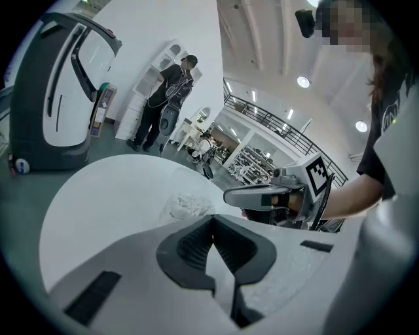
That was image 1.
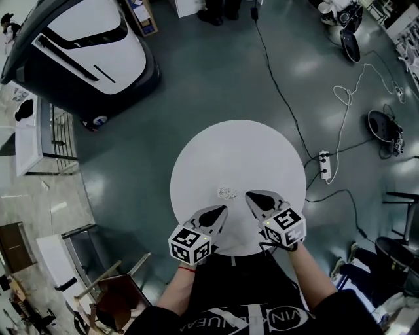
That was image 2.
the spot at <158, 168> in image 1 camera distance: 28 centimeters
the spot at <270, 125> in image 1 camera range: 442 centimeters
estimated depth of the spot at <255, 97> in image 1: 580 centimeters
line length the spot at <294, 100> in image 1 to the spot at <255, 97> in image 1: 265 centimeters
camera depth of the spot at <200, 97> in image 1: 245 centimeters
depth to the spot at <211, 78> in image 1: 216 centimeters
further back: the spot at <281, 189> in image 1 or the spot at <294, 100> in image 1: the spot at <294, 100> in image 1
